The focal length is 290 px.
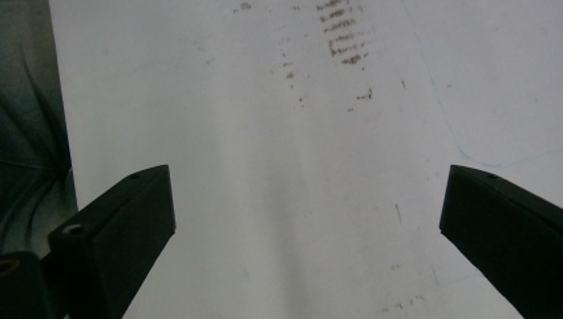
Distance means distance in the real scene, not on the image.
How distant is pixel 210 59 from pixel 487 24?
24.4 cm

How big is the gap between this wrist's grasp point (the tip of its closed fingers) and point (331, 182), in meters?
0.12

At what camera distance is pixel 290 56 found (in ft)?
0.79

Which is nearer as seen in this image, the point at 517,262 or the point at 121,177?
the point at 517,262

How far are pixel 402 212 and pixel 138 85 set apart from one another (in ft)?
0.77

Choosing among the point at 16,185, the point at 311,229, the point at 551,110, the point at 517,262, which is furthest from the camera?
the point at 16,185

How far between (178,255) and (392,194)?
6.65 inches

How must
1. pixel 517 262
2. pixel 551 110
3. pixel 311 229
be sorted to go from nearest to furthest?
pixel 517 262
pixel 311 229
pixel 551 110

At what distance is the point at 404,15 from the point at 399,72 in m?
0.06

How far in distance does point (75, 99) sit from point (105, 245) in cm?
22.3

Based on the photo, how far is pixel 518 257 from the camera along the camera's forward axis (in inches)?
2.74

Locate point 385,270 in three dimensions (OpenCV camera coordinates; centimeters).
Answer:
(7.8, 8.3, 21.5)

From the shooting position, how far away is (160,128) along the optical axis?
0.751 ft

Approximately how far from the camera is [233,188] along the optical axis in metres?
0.22

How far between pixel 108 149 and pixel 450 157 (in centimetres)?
27.2

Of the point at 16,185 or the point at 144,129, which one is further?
the point at 16,185

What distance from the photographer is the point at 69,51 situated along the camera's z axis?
0.24 metres

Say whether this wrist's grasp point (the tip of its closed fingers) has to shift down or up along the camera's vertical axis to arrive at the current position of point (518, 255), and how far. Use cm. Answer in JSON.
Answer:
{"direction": "down", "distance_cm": 1.7}

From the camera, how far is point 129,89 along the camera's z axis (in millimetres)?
234

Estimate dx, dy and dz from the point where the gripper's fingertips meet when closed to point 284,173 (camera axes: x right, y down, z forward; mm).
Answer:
(-6, 5, 113)

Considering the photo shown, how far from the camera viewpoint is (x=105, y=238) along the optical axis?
62 mm

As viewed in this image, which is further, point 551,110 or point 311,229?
point 551,110

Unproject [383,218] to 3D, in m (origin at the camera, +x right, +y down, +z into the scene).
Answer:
(0.079, 0.046, 0.222)

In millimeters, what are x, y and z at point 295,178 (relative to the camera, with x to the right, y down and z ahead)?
(11, 15, 225)

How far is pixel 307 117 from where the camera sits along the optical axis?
234 millimetres

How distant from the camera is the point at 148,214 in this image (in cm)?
7.9

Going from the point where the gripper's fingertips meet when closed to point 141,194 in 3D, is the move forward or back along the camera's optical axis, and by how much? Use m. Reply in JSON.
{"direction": "back", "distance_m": 0.036}
